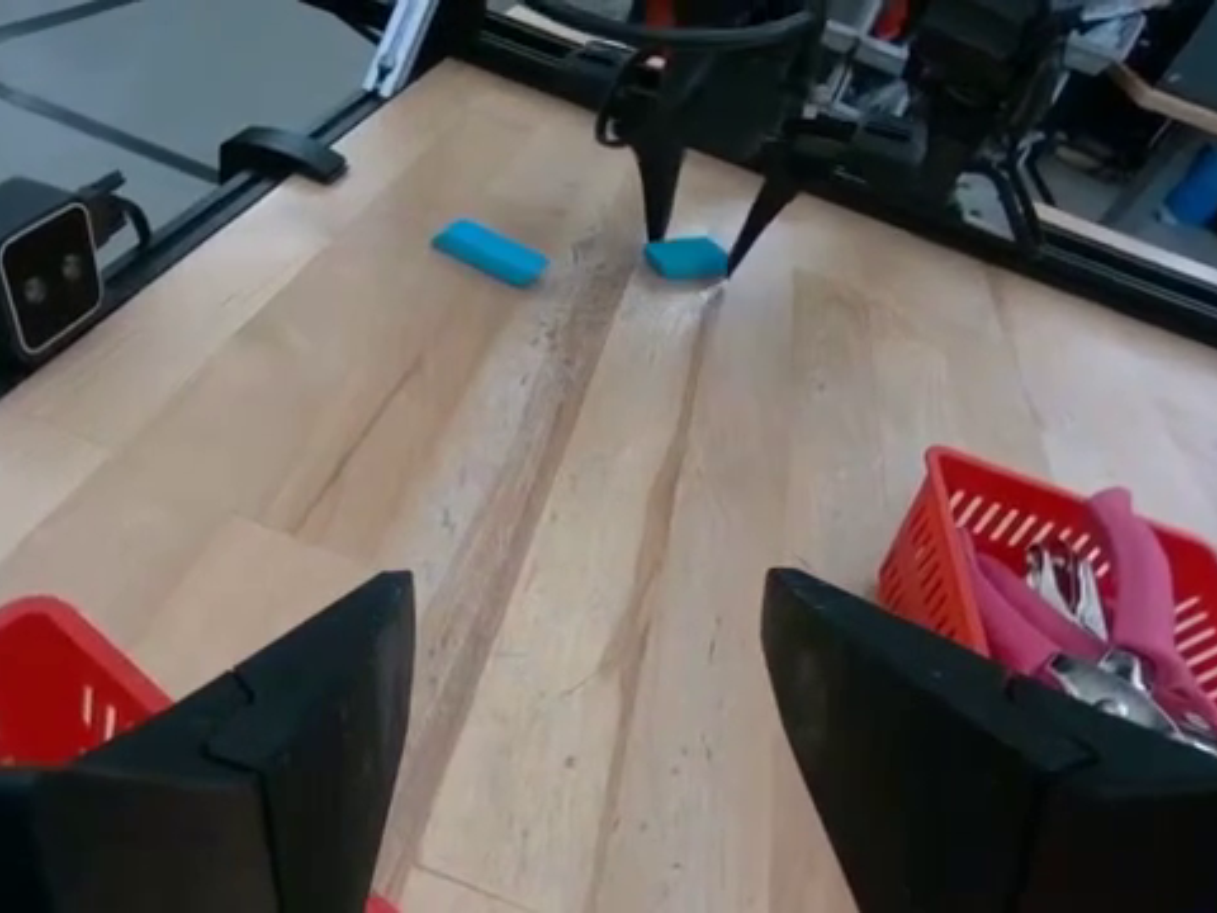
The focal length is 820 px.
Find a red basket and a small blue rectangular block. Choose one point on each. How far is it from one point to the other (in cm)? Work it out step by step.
Red basket: at (979, 498), depth ≈ 29.5 cm
Small blue rectangular block: at (467, 239), depth ≈ 40.5 cm
Gap across the image ≈ 22.7 cm
Depth gap = 40.5 − 29.5 = 11.0 cm
Straight-line distance = √(gap across the image² + depth gap²) = √(22.7² + 11.0²) = 25.2 cm
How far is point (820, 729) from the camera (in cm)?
9.0
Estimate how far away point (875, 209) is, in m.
0.587
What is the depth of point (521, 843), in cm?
21.4
